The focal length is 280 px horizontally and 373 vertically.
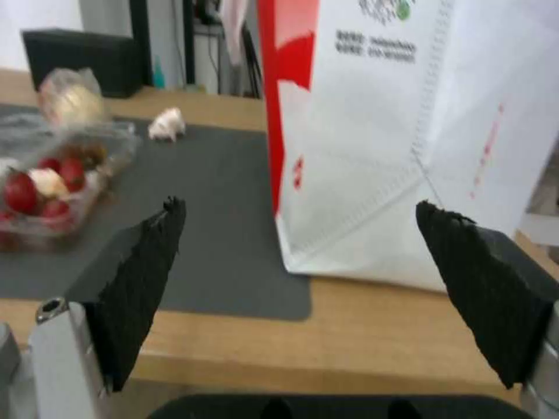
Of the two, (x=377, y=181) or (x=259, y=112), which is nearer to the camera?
(x=377, y=181)

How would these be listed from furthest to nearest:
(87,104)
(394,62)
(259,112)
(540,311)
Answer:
(259,112), (87,104), (394,62), (540,311)

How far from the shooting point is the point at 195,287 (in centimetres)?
25.7

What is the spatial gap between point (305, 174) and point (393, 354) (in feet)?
0.432

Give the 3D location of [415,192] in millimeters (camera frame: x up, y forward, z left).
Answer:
(11, 235, -112)

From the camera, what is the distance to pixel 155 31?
106.3cm

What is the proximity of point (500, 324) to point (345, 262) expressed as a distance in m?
0.185

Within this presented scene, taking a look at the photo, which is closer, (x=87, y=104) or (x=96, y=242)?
(x=96, y=242)

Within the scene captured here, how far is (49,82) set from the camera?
47.6 centimetres

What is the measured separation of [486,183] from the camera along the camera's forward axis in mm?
234

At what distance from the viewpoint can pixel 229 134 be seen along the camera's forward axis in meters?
0.564

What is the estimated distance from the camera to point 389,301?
27.1 cm

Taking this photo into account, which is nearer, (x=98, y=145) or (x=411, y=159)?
(x=411, y=159)

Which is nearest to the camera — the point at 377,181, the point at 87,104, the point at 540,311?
the point at 540,311

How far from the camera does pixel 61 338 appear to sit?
0.061 m

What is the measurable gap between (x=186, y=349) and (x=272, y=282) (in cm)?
9.1

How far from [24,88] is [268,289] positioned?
748 mm

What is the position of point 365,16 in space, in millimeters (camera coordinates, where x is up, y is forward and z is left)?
(102, 199, -60)

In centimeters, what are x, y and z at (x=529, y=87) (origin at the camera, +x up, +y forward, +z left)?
(6.8, 20.8, -18.3)

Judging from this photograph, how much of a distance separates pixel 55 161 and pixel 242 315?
285mm

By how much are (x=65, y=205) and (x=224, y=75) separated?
6.277 ft

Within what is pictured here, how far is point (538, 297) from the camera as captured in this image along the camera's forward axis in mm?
71

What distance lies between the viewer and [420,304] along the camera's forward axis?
27.3cm
